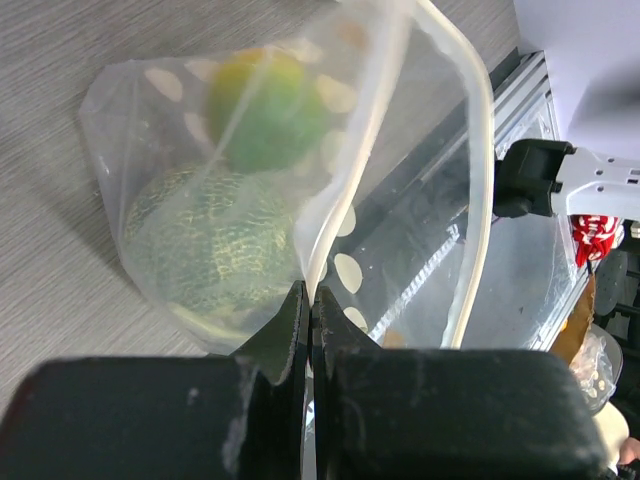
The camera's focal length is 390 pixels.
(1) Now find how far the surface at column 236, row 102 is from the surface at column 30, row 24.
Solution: about 5.9 in
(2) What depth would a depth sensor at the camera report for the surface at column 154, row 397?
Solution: about 1.2 in
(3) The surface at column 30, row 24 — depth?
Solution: about 10.1 in
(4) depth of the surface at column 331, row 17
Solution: about 15.5 in
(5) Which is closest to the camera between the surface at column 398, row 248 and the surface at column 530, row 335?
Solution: the surface at column 398, row 248
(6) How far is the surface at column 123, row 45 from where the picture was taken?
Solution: about 11.4 in
